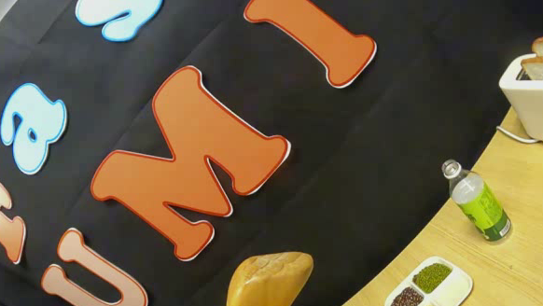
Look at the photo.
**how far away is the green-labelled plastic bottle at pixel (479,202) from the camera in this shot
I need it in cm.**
38.1 cm.

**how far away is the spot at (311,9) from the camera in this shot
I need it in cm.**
57.7 cm.

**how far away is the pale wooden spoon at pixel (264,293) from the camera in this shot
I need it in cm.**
9.8 cm.

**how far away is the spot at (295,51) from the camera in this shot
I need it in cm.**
58.4 cm.

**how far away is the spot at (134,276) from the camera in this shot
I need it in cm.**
64.0 cm.

